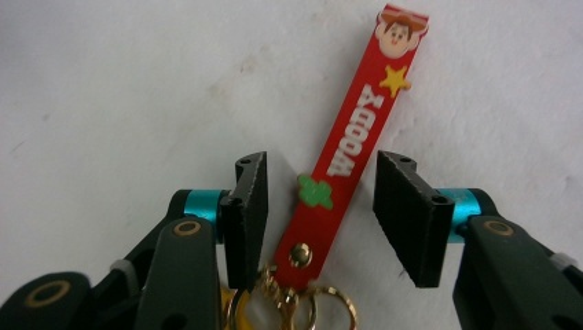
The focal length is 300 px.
Camera-to-spot at pixel (530, 63) range, in cm? Answer in a sentence. -> The distance between the lens and the spot at pixel (530, 63) is 11.1 cm.
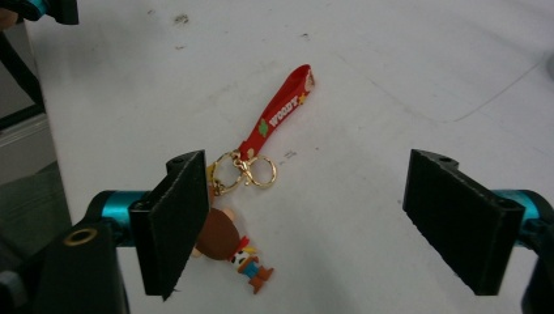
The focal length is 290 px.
Camera-to-spot at pixel (272, 141) range, in cm? Answer in a sentence. -> The distance between the lens and the spot at pixel (272, 141) is 22.5 cm.
